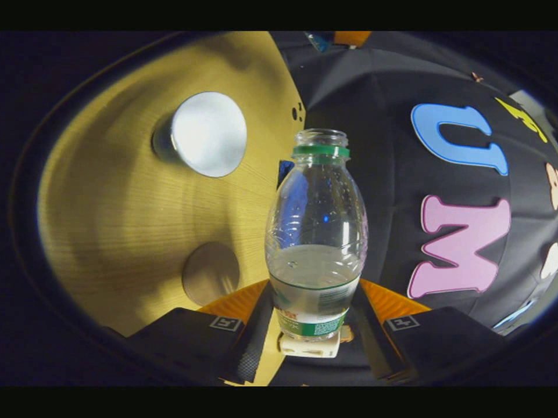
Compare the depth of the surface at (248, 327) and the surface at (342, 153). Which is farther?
The surface at (342, 153).
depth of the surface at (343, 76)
Roughly 349 mm.
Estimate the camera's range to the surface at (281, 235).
Roughly 97 mm.
